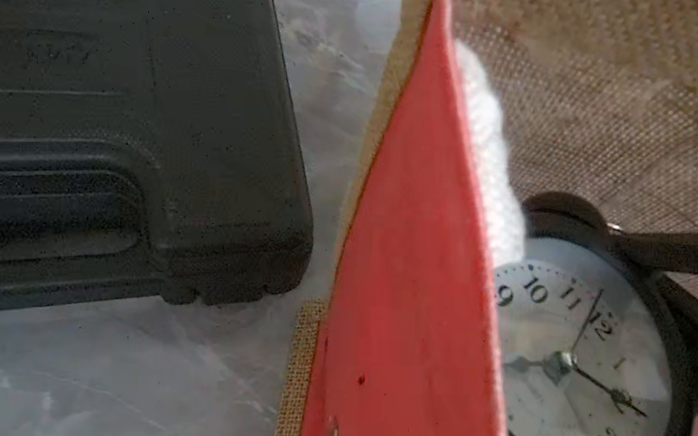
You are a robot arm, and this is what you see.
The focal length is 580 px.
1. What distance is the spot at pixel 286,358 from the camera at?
31.3 centimeters or so.
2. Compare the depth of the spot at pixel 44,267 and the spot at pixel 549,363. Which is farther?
The more distant is the spot at pixel 44,267.
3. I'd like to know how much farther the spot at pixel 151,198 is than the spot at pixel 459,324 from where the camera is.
19.1 centimeters behind.
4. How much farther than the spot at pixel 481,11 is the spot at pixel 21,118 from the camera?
About 14.9 centimeters.
